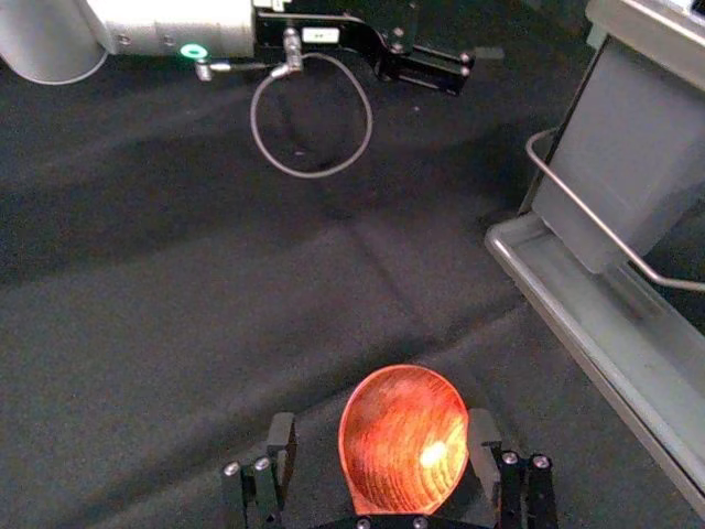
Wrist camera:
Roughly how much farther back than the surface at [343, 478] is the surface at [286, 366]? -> about 32 millimetres
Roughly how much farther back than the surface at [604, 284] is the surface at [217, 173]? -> about 61 millimetres
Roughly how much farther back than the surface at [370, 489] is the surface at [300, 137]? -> about 172 millimetres
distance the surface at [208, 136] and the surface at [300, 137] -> about 77 millimetres
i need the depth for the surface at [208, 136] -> about 363 millimetres
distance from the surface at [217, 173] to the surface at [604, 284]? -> about 285 millimetres
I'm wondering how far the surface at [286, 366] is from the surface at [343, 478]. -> about 67 millimetres
